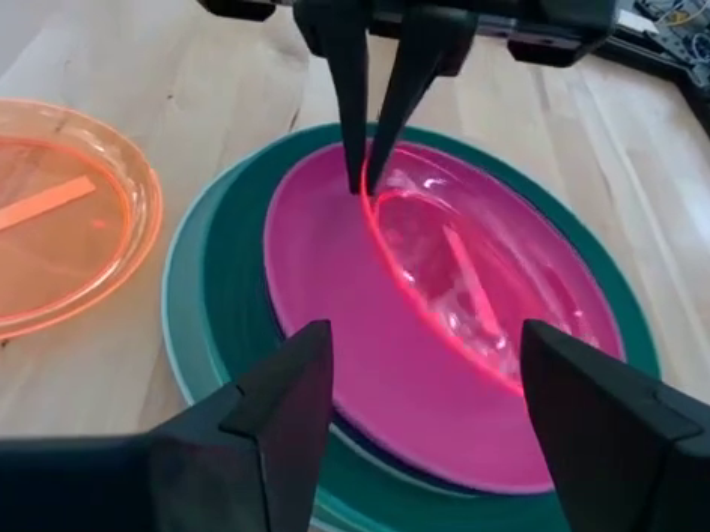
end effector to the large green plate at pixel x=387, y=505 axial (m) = 0.038
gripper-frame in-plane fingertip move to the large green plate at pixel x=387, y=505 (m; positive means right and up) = [-0.007, -0.083]
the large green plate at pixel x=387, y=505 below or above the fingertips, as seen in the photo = below
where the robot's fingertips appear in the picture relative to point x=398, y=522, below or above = above
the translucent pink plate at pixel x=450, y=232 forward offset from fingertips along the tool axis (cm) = 15.2
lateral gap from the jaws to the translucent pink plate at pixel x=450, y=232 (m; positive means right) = 0.027
